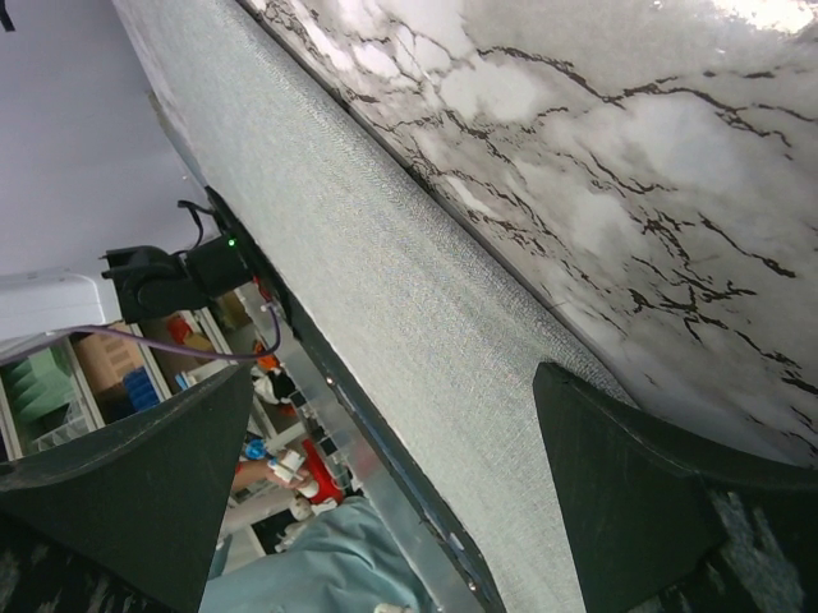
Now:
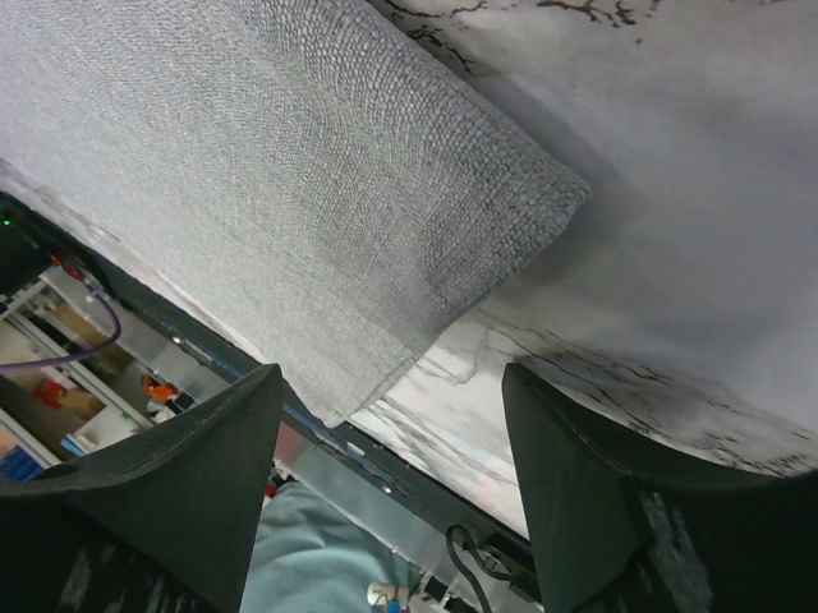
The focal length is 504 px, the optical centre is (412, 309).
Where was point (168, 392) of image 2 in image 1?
[272, 364]
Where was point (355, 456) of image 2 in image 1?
[456, 546]
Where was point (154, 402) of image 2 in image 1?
[257, 368]
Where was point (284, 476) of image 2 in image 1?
[354, 489]
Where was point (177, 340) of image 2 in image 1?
[331, 380]
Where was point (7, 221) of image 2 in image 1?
[231, 241]
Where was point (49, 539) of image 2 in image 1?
on the gripper
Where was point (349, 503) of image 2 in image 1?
[418, 554]
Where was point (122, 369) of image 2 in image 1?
[239, 327]
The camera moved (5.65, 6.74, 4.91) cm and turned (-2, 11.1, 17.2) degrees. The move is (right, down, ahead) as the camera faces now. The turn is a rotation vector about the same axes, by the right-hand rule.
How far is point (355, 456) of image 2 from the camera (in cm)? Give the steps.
Match in image 1: (456, 546)
Lens distortion: small
Without the rotation = (456, 546) rotated by (2, -11.1, -17.2) degrees = (424, 514)
Shift in x = 424 - 355 = 69 px
Pixels from centre = 424 - 412 = 12 px
Depth = (focal length * move right - pixels from centre * move ahead) / shift = (504 * 5.65 - 12 * 4.91) / 69 = (2847.6 - 58.92) / 69 = 2788.68 / 69 = 40.4 cm
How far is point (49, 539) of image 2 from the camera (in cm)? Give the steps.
Match in image 1: it moves with the camera, so can't triangulate
Estimated depth ≈ 5.4 cm
